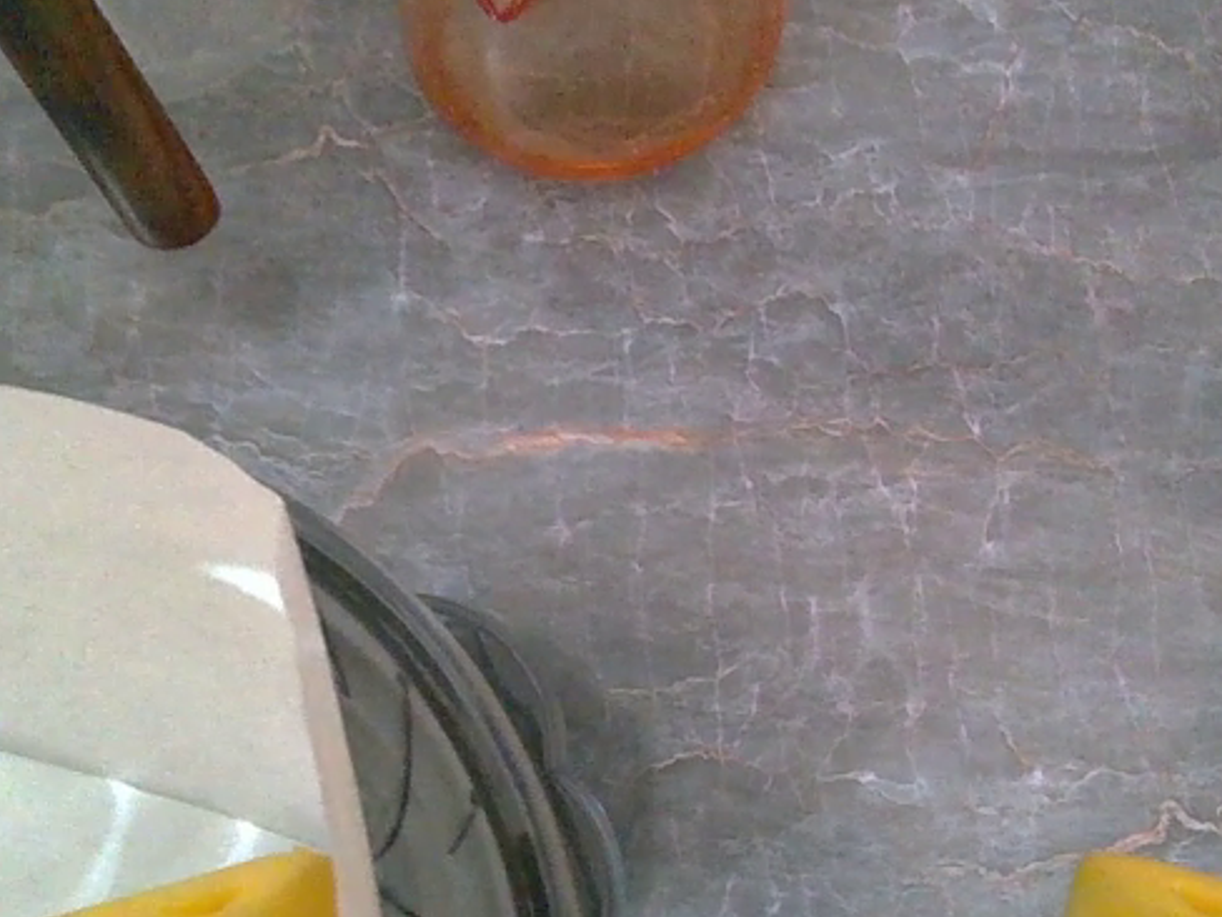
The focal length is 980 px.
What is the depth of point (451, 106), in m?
0.270
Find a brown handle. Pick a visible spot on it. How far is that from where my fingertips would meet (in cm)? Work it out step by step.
Where the fingertips would meet: at (707, 901), depth ≈ 9.3 cm
Brown handle: at (46, 21), depth ≈ 19.0 cm
Ahead = object depth - fingertip depth = 19.0 - 9.3 = 9.7 cm
Right of the fingertips ≈ -12.9 cm
Down from the fingertips ≈ -13.6 cm
Total distance = √(ahead² + right² + down²) = √(9.7² + (-12.9)² + (-13.6)²) = 21.1 cm
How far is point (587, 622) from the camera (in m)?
0.254
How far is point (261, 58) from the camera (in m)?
0.277
